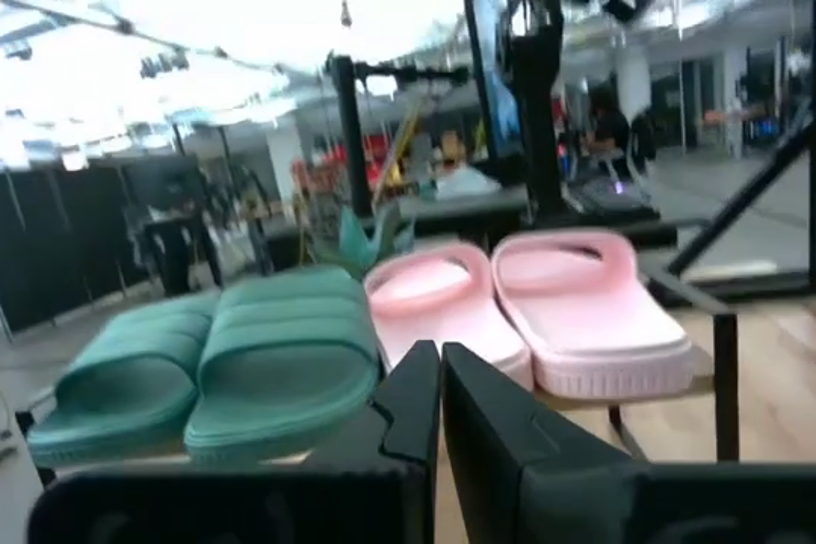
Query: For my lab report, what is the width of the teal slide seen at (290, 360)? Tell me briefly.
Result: 112 millimeters
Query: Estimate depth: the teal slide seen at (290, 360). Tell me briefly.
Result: The teal slide seen at (290, 360) sits about 304 millimeters away.
